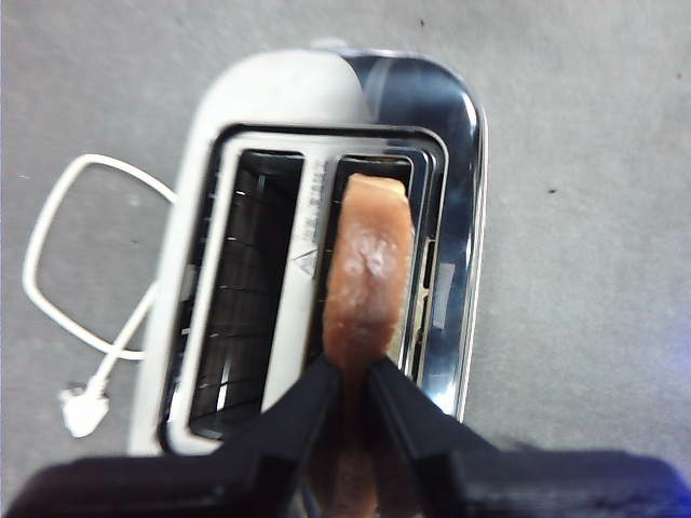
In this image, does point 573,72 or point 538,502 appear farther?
point 573,72

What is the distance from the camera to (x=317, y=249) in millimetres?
231

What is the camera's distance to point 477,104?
22.5cm

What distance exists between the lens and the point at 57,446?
462 mm

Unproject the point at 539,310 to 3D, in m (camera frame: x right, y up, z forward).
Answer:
(0.141, -0.038, 0.373)

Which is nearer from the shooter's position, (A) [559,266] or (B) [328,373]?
(B) [328,373]

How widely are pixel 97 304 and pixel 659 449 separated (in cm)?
48.4

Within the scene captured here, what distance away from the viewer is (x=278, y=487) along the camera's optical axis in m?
0.061

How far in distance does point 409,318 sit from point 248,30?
384mm

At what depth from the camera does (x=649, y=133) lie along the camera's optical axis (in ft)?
1.218

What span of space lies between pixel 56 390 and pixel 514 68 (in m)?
0.507

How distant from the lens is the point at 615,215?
369mm

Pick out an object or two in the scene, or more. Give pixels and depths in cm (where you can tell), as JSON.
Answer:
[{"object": "toaster", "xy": [260, 97], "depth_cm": 25.1}, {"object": "white power cable", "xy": [29, 268]}]

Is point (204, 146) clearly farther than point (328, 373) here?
Yes

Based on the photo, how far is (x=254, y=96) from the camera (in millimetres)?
252

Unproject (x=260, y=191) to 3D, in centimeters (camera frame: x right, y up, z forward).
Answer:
(-5.2, 3.8, 27.5)

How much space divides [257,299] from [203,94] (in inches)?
11.01

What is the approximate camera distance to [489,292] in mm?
384
